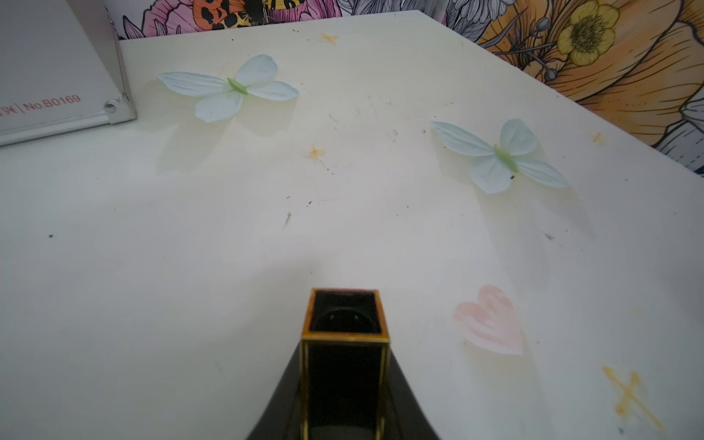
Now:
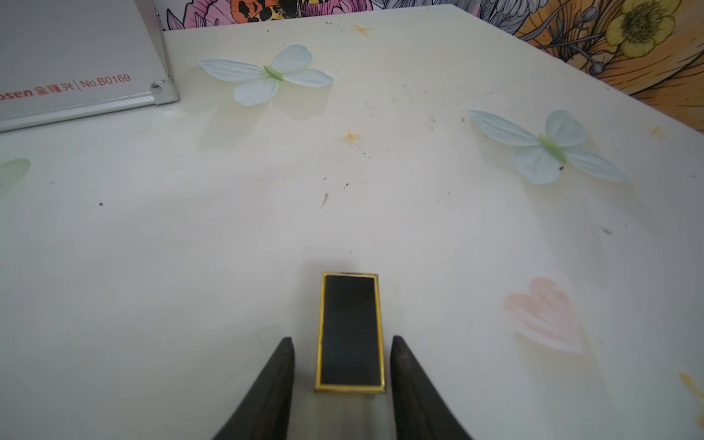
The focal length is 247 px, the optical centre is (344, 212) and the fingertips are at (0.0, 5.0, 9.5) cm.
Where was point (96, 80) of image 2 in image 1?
[42, 103]
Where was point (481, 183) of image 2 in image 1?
[438, 195]
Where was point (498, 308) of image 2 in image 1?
[448, 317]
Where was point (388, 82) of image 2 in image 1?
[353, 94]
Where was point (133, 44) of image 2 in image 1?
[81, 63]
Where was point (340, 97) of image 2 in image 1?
[306, 110]
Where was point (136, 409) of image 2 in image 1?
out of view
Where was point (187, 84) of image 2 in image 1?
[145, 100]
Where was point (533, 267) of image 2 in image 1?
[481, 275]
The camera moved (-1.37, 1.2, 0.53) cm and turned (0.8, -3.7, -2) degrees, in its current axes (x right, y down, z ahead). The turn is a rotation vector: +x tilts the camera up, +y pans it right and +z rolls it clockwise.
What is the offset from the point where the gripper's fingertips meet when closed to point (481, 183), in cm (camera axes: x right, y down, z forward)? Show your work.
In image 1: (438, 195)
Lens distortion: small
Without the rotation = (438, 195) rotated by (-0.8, 3.7, 2) degrees = (457, 202)
Shift in x = 457 - 481 = -24 px
Pixels from centre = 457 - 344 = 113 px
Depth = (focal length · move right - pixels from centre · move ahead) / shift = (247 · (-1.37) - 113 · 0.53) / (-24) = (-338.39 - 59.89) / (-24) = -398.28 / (-24) = 16.6 cm
Right of the camera = (x - centre x) · depth / focal length = (481 - 344) · 16.6 / 247 = 9.2 cm
Down from the camera = (y - centre y) · depth / focal length = (183 - 212) · 16.6 / 247 = -1.9 cm
Offset = (right, down, depth) - fingertips = (9.2, -1.9, 16.6) - (0.0, 5.0, 9.5) = (9.2, -6.9, 7.1) cm
Would closing now pinch that exact spot? no
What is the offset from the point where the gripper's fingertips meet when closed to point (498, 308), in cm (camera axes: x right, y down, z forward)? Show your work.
In image 1: (448, 317)
Lens distortion: small
Without the rotation = (448, 317) rotated by (-0.8, 3.7, 2) degrees = (464, 328)
Shift in x = 464 - 498 = -34 px
Pixels from centre = 464 - 344 = 120 px
Depth = (focal length · move right - pixels from centre · move ahead) / shift = (247 · (-1.37) - 120 · 0.53) / (-34) = (-338.39 - 63.6) / (-34) = -401.99 / (-34) = 11.8 cm
Right of the camera ≈ 7.3 cm
Down from the camera ≈ 4.3 cm
Offset = (right, down, depth) - fingertips = (7.3, 4.3, 11.8) - (0.0, 5.0, 9.5) = (7.3, -0.7, 2.3) cm
Would closing now pinch that exact spot? no
